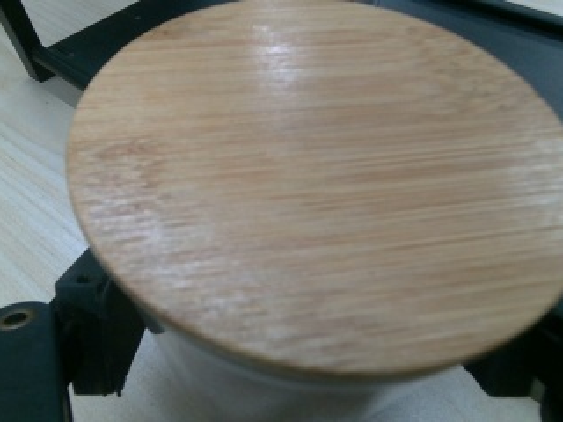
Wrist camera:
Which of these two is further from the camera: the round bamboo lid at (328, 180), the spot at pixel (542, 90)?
The spot at pixel (542, 90) is further away.
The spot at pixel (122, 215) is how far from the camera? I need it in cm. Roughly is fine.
I'd say 4 cm.
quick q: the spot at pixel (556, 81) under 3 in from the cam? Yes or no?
no
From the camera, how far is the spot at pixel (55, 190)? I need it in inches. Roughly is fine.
Depth: 6 in.
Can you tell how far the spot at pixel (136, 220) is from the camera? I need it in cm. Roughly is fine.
That's 4 cm.
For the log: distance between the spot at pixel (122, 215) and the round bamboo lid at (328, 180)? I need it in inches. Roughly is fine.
Somewhere around 1 in.
